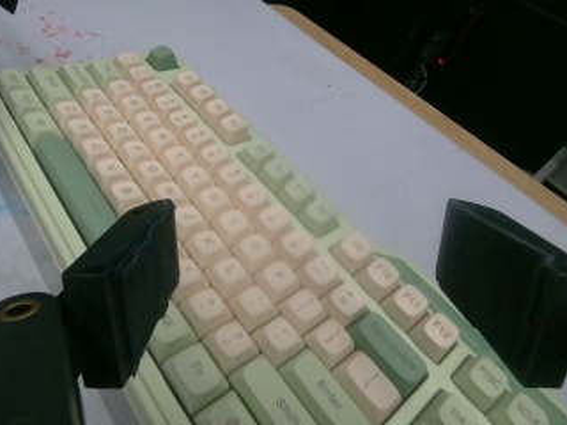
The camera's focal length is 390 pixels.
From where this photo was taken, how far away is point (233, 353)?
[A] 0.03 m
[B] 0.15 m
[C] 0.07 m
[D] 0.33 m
B

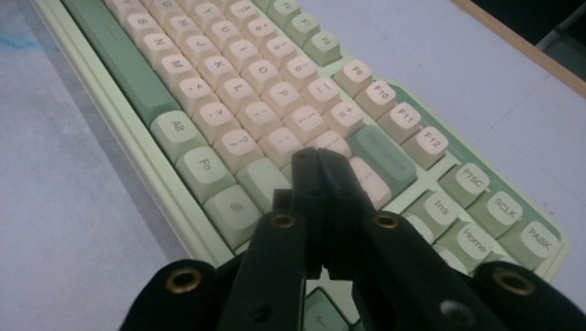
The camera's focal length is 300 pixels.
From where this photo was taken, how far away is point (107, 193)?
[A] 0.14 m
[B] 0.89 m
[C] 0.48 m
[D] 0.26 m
A

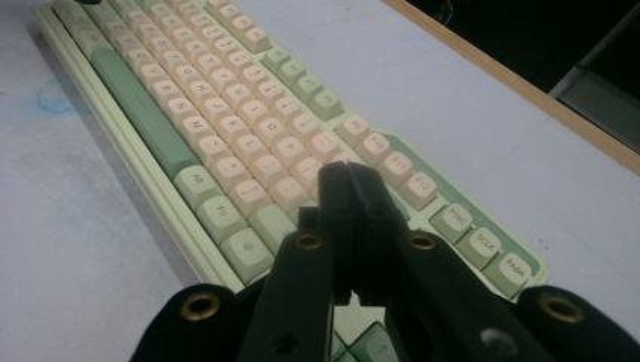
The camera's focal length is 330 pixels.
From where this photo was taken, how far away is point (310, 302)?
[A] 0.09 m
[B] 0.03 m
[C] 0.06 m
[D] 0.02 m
C

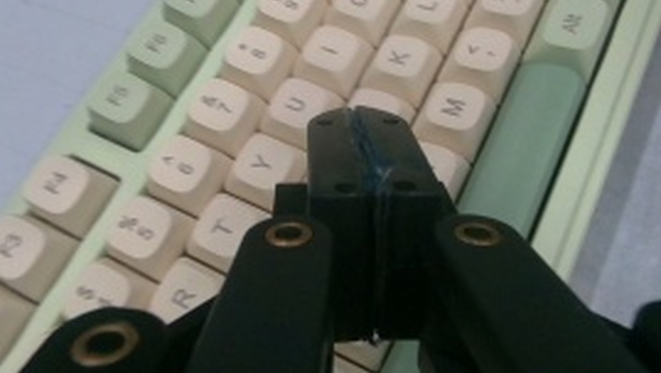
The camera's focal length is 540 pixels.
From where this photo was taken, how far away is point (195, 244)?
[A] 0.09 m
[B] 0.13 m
B

